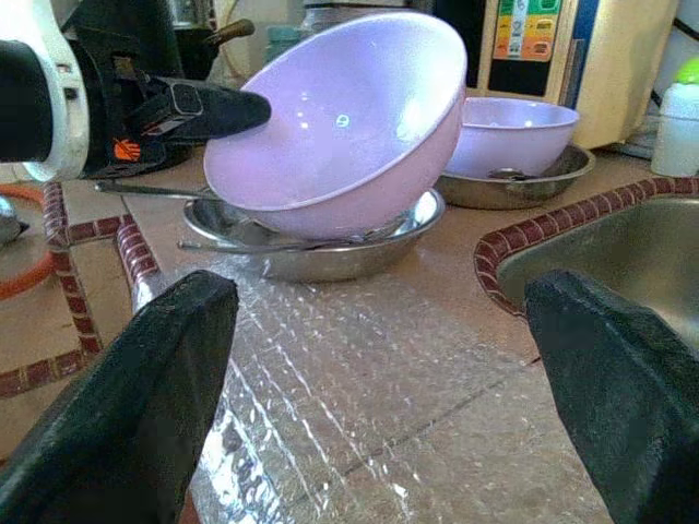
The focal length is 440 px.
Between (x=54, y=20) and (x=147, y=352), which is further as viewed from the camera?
(x=54, y=20)

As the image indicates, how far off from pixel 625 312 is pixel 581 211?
31.2 centimetres

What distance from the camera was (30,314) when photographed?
0.408 metres

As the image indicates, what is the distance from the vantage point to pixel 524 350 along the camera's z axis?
0.193m

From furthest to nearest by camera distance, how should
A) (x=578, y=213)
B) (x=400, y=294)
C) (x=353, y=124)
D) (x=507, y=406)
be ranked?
1. (x=578, y=213)
2. (x=353, y=124)
3. (x=400, y=294)
4. (x=507, y=406)

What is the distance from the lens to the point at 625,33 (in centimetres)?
38.1

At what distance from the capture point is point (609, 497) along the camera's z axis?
72mm

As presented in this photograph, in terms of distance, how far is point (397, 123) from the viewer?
262 mm

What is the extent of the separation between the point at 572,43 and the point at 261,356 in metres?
0.386

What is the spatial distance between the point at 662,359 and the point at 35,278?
0.501 metres

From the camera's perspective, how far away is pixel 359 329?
0.208 metres

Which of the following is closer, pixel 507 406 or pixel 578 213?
pixel 507 406

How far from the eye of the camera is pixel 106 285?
13.21 inches

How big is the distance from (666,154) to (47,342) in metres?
0.575

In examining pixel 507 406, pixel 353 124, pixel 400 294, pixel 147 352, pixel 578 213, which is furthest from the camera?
pixel 578 213

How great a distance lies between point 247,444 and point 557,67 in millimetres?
415

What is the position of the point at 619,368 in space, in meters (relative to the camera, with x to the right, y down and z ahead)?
(0.042, 0.017, 0.068)

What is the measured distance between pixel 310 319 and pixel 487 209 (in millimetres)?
186

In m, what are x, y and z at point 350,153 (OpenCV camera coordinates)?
(0.000, -0.064, 0.274)

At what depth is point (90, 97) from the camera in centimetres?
17.7

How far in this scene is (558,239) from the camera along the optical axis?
1.080ft

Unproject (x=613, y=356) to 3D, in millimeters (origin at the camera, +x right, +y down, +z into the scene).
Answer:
(42, 16, 69)

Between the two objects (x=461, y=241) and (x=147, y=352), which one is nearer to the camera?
(x=147, y=352)
